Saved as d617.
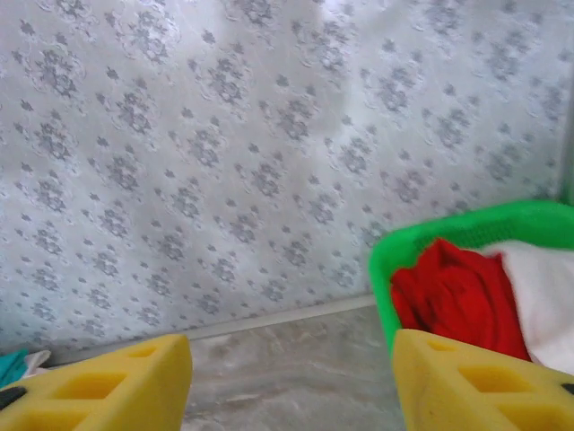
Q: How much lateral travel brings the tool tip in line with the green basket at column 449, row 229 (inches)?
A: 8.4 in to the right.
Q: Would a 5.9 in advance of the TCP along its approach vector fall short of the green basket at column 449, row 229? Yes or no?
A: Yes.
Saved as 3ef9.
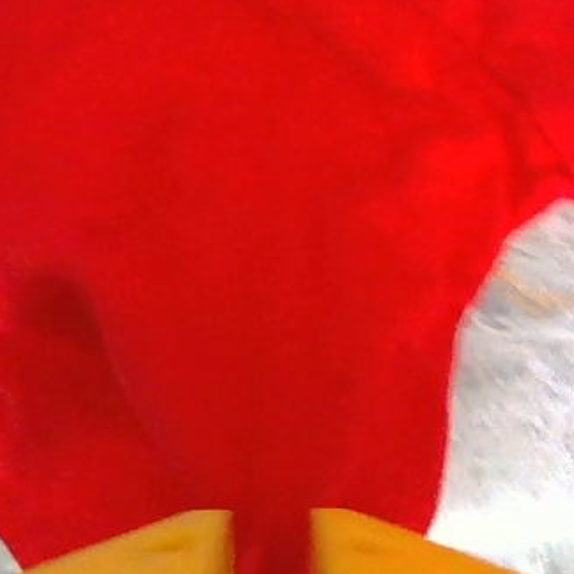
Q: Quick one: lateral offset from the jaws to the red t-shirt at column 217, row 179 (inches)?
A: 0.5 in to the left.
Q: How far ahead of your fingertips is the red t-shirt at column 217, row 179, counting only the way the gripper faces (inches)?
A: About 3.3 in.
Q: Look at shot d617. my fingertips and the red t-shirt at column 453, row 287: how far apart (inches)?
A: About 13.2 in.
